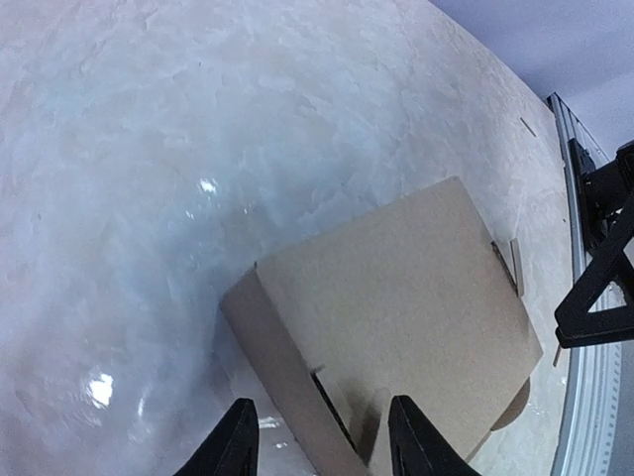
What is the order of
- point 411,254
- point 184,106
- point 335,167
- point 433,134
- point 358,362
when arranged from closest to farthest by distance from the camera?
1. point 358,362
2. point 411,254
3. point 184,106
4. point 335,167
5. point 433,134

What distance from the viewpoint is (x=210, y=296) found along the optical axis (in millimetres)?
152

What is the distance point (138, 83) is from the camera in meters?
0.169

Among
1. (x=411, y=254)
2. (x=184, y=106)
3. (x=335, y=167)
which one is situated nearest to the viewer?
(x=411, y=254)

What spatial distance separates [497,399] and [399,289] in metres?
0.067

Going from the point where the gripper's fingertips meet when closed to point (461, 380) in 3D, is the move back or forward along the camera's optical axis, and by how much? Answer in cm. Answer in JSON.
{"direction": "forward", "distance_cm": 2.3}

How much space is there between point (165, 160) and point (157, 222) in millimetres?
34

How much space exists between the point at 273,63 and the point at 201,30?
0.188ft

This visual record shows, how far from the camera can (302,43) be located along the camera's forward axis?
235mm

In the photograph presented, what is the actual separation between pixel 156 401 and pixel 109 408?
0.021m

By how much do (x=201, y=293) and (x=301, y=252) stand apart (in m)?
0.066

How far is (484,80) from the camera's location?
0.349m

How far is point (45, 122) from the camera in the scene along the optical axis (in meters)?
0.139

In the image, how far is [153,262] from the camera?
0.477 feet

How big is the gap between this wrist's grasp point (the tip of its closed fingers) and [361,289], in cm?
4.1

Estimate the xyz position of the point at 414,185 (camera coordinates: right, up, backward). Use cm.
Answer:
(6.5, 3.6, -22.9)

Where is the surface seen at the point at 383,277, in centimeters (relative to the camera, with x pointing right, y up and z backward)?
(2.3, -1.3, -11.8)

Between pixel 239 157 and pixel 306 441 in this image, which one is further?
pixel 239 157

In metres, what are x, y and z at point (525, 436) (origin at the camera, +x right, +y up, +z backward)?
(0.156, -0.149, -0.202)

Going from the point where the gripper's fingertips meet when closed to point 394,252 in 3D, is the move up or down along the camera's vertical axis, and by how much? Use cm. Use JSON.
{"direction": "up", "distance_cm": 4.6}

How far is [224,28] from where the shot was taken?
0.210 m

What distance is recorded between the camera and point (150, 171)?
0.158 meters

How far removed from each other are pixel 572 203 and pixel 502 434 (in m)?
0.301

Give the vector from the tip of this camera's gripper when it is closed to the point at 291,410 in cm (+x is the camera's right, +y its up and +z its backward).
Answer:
(-1.2, -1.8, -3.5)

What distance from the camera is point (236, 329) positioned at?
145 mm

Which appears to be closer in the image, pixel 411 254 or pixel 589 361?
pixel 411 254

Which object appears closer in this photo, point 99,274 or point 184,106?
point 99,274
